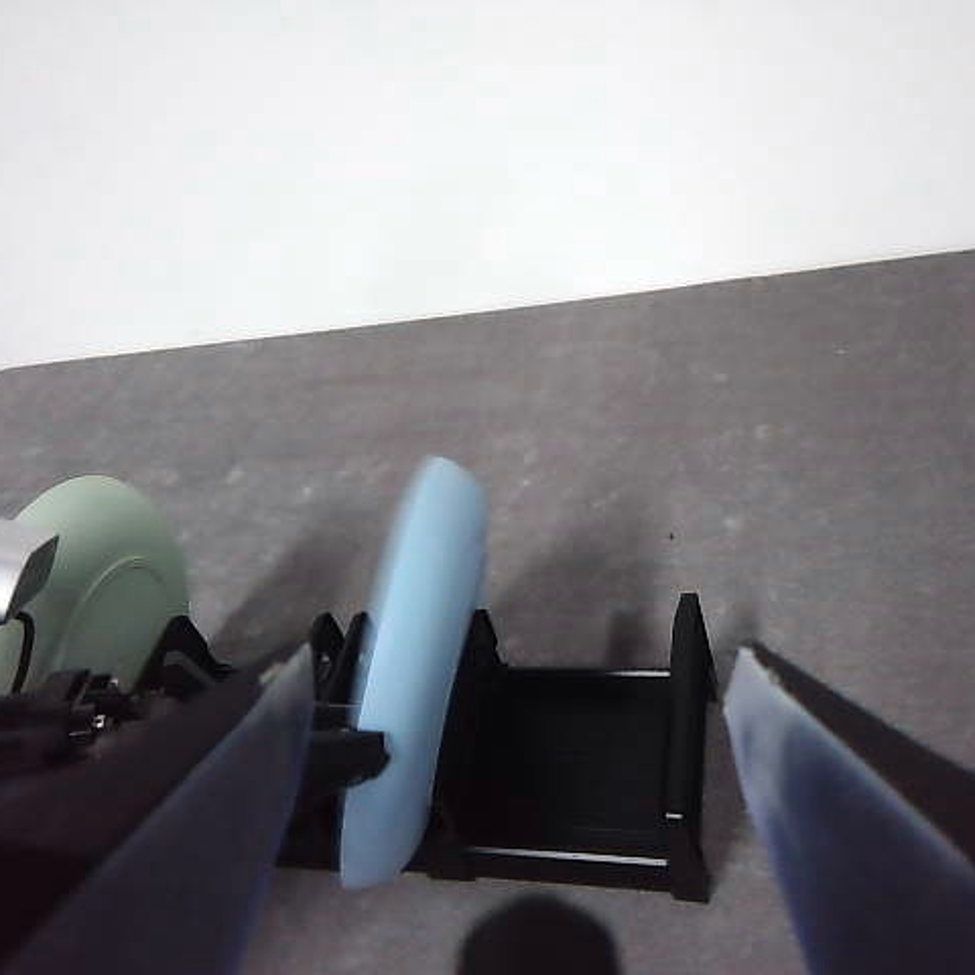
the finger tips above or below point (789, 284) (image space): below
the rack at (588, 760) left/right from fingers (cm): right 3
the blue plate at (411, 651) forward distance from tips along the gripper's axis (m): 0.18
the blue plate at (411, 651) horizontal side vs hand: left
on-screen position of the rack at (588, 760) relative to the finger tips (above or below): below
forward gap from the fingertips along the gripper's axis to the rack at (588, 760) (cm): 28
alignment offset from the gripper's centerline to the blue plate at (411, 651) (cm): left 4, down 11
